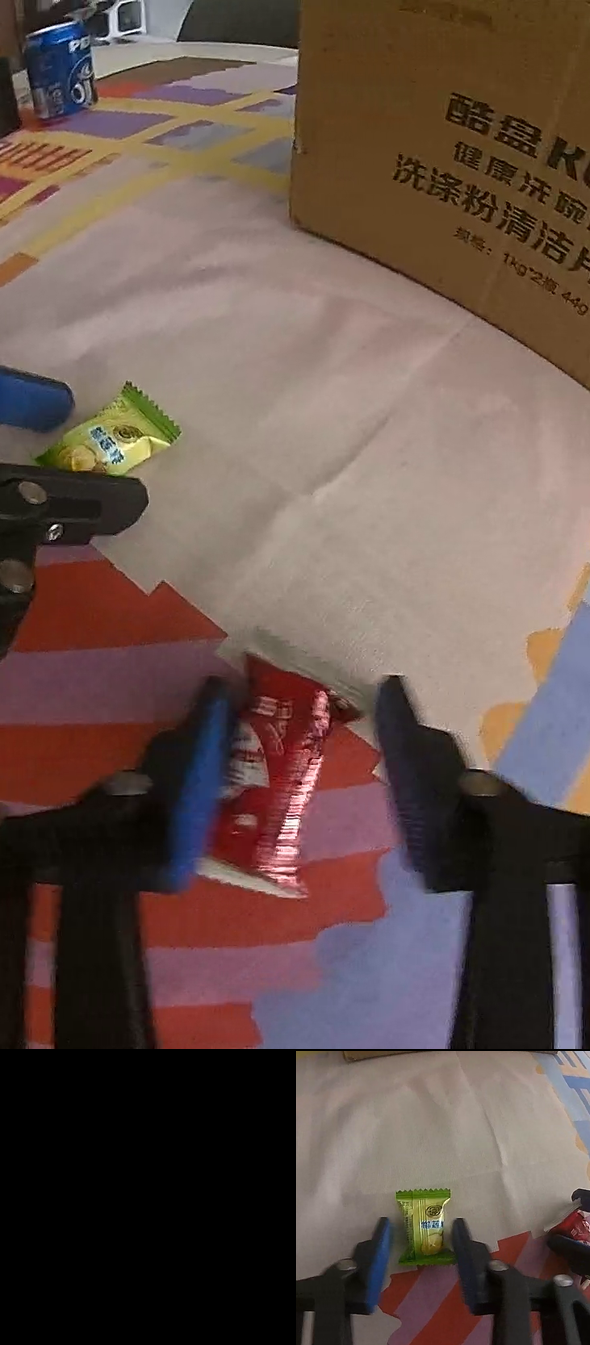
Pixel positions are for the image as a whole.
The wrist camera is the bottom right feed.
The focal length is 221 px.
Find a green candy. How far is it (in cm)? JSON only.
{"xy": [425, 1229], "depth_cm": 11.2}
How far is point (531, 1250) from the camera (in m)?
0.122
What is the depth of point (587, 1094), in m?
0.178
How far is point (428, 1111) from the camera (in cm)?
15.5
